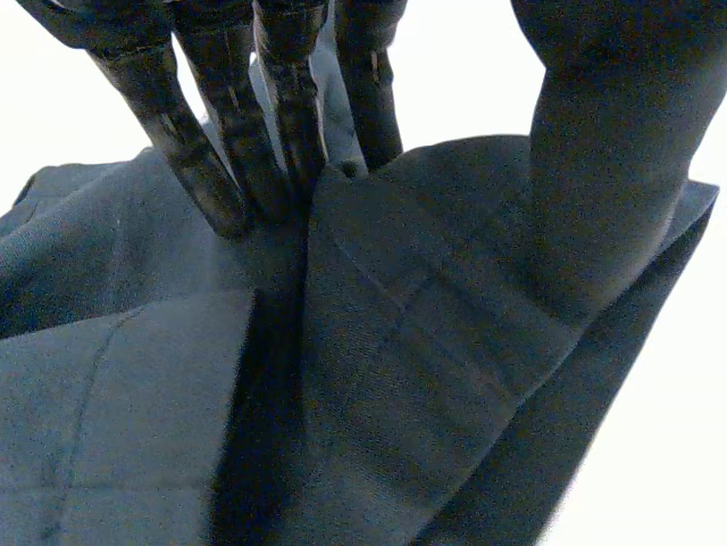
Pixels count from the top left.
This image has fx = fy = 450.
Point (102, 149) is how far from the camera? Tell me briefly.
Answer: About 0.656 m from the camera.
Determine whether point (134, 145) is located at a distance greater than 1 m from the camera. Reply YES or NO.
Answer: NO
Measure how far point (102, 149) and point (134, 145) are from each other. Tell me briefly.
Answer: Looks like 0.051 m.
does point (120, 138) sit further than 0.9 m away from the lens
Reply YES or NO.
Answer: NO
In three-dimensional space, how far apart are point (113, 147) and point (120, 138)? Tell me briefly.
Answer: It comes to 0.018 m.
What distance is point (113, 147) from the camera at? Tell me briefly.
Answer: Point (113, 147) sits about 0.655 m away.
